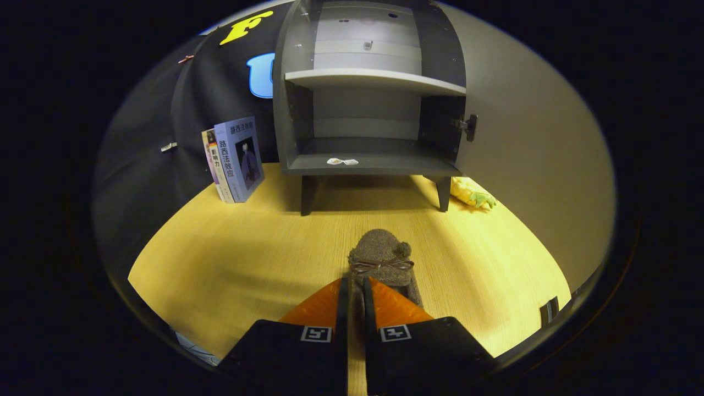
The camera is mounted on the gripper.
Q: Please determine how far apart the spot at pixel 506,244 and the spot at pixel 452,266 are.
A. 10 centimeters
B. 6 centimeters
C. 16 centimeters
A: C
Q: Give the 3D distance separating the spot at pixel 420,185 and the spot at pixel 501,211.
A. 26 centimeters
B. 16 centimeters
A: A
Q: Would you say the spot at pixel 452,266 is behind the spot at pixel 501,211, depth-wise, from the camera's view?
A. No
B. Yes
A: A
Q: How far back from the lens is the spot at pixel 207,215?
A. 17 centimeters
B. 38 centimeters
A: B
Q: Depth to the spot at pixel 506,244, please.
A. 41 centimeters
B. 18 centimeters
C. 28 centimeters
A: C
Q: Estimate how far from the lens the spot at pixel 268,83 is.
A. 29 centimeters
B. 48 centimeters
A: B
